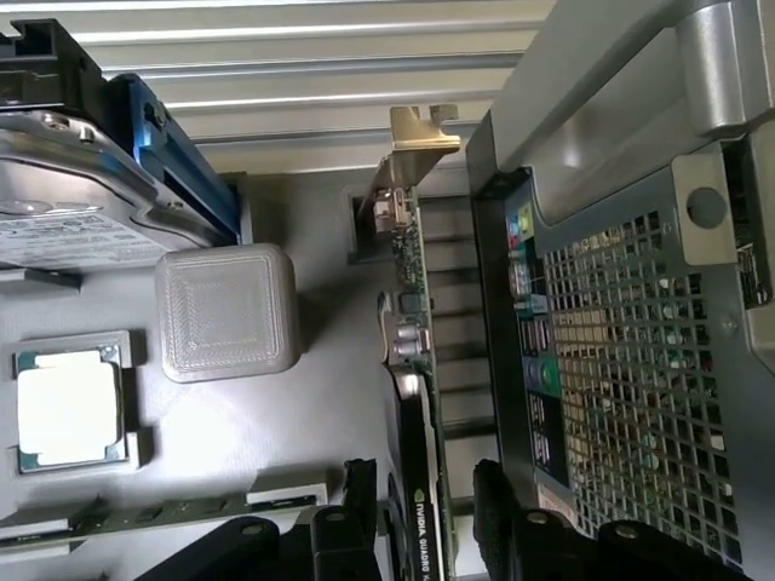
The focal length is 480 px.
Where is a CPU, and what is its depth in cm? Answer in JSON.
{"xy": [67, 406], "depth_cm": 21.5}
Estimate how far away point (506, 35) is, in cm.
26.6
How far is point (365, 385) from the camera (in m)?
0.242
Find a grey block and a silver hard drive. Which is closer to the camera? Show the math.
Grey block: pixel (228, 312), depth ≈ 10.2 cm
Silver hard drive: pixel (59, 201), depth ≈ 12.8 cm
Comparison: 10.2 < 12.8
Answer: grey block
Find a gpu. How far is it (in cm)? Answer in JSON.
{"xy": [413, 364], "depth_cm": 17.6}
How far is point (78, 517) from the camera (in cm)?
21.1
